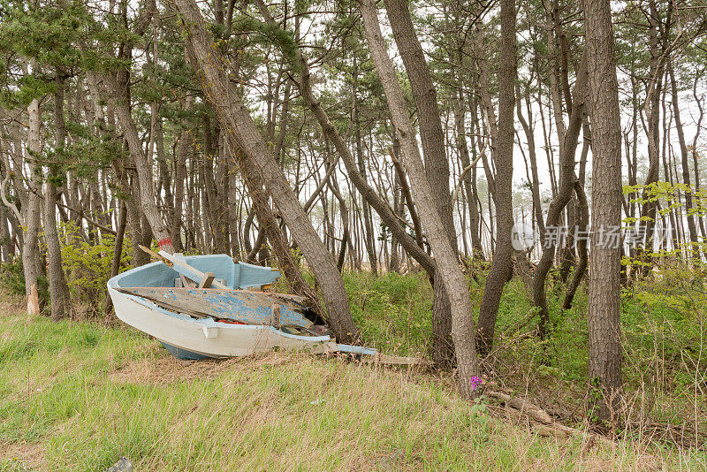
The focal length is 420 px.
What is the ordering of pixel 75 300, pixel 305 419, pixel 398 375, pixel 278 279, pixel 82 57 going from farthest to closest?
pixel 75 300 → pixel 278 279 → pixel 82 57 → pixel 398 375 → pixel 305 419

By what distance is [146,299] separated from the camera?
5.11 meters

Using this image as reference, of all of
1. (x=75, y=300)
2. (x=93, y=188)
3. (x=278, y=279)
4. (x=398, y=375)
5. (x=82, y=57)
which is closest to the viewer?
(x=398, y=375)

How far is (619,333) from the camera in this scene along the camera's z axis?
13.0 ft

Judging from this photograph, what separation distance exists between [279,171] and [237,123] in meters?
0.88

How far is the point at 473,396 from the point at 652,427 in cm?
155

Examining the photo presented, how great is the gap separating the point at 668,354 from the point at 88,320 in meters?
9.51

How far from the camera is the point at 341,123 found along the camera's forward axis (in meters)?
16.2

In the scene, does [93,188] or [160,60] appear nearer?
[160,60]

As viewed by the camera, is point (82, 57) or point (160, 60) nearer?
point (82, 57)

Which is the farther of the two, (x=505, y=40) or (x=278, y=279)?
(x=278, y=279)

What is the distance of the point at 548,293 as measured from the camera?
844 cm

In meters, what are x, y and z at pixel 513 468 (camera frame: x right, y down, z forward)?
(1.01, 1.46, 2.66)

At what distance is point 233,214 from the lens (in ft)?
31.4

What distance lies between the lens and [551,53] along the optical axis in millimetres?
8742

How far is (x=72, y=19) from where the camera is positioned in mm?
6082

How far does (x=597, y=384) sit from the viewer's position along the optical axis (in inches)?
157

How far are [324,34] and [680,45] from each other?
26.2 feet

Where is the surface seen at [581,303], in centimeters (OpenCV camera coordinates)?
(416, 123, 771)

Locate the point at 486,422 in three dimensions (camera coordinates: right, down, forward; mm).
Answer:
(1083, 1521, 3441)

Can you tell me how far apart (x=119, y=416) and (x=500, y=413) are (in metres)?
3.34

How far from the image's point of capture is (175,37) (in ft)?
32.2

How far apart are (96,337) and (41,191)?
3.92 metres
